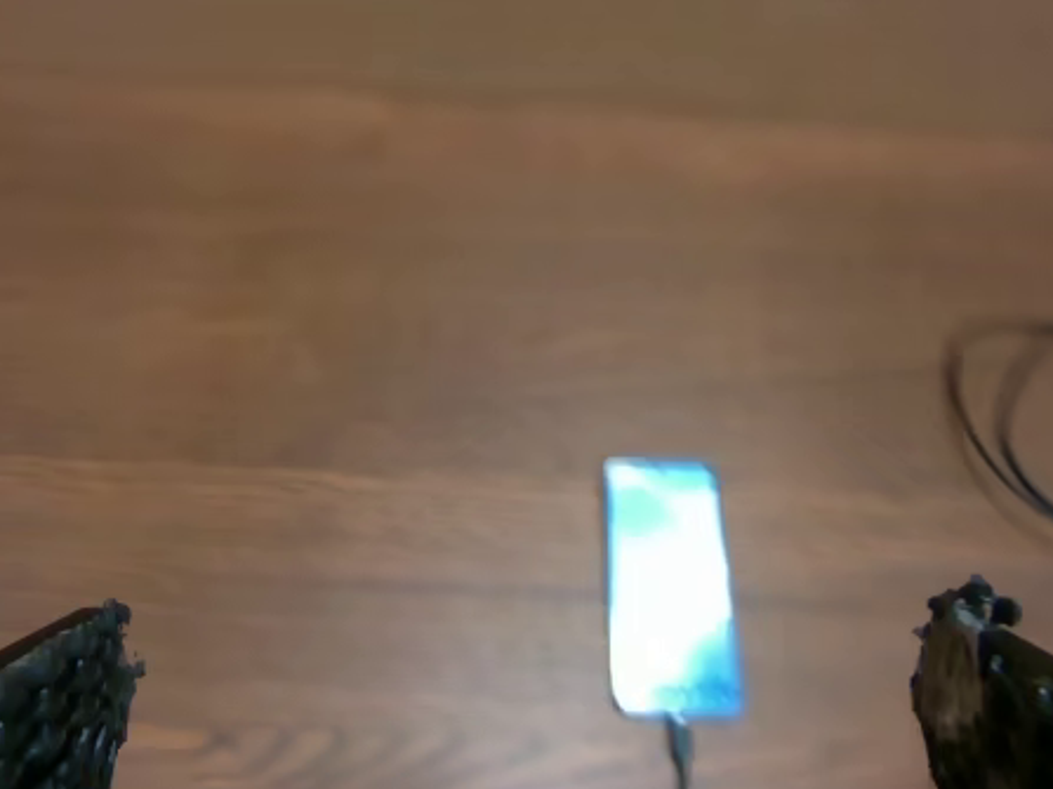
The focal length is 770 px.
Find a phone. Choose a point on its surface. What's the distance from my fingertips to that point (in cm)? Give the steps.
Where the fingertips would meet: pixel (489, 654), depth ≈ 9.5 cm
Phone: pixel (674, 651), depth ≈ 46.3 cm
Forward = object depth − fingertip depth = 46.3 − 9.5 = 36.8 cm
Right of the fingertips ≈ 10.9 cm
Down from the fingertips ≈ 12.8 cm
Distance = √(forward² + right² + down²) = √(36.8² + 10.9² + 12.8²) = 40.5 cm
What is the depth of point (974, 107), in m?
0.699
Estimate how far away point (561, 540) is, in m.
0.499
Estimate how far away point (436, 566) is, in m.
0.486
